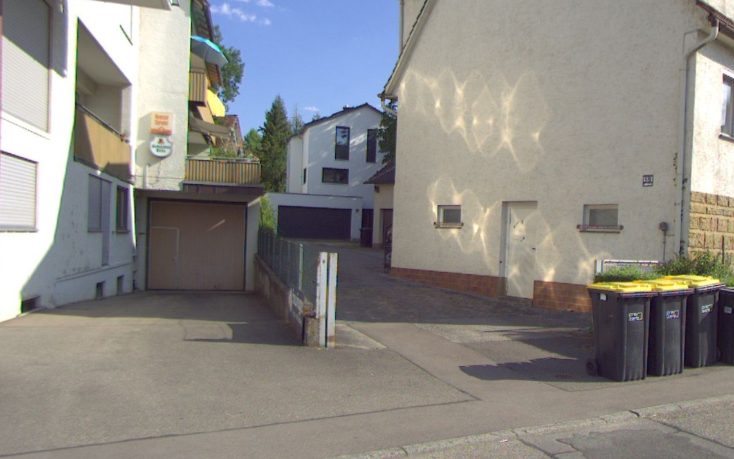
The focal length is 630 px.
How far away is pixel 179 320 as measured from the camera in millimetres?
10647

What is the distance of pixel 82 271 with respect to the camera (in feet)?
51.4

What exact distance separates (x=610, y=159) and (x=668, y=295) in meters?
5.01

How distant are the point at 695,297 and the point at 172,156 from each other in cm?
1774

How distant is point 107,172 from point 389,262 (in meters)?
7.91

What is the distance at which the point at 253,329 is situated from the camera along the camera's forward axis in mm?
9190

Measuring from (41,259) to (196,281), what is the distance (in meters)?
10.7

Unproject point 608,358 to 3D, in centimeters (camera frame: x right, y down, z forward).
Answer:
(277, 142, 693)

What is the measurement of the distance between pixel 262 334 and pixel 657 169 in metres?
7.33

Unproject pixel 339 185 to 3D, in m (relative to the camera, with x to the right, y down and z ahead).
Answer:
(-1.93, -3.10, 47.29)

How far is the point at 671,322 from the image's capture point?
730cm

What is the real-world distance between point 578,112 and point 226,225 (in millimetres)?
14721

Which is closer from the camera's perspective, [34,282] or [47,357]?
[47,357]

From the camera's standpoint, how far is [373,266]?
18.0m

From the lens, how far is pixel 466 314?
1170cm

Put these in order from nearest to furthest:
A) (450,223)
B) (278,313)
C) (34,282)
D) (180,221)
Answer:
(278,313) < (34,282) < (450,223) < (180,221)

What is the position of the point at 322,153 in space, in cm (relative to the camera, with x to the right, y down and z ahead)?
(-307, -530, 4704)

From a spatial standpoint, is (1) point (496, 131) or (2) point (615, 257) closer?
(2) point (615, 257)

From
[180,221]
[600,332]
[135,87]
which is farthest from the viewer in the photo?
[180,221]

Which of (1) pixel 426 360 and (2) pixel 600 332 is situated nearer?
(2) pixel 600 332

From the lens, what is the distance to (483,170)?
46.8 ft

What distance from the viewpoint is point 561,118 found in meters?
12.6

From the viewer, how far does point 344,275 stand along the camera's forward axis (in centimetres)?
1625
